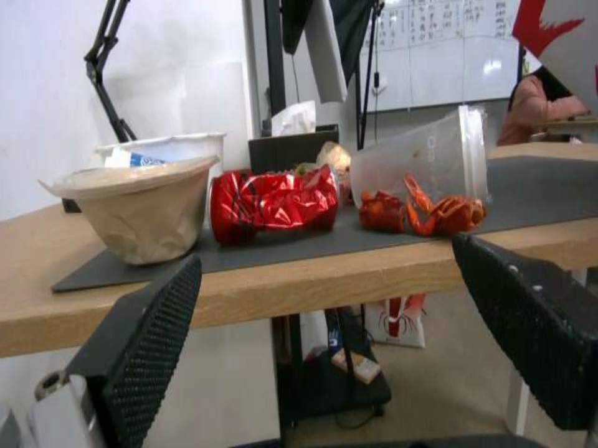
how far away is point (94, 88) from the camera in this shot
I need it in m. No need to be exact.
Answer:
About 0.74 meters
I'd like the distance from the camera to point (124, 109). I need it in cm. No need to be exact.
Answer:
About 82 centimeters
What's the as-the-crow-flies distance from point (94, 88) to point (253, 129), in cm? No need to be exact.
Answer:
About 40 centimeters
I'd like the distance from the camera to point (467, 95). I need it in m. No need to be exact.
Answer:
About 2.70 meters
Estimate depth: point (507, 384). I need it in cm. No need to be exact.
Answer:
About 126 centimeters
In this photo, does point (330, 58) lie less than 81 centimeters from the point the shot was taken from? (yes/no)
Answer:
No
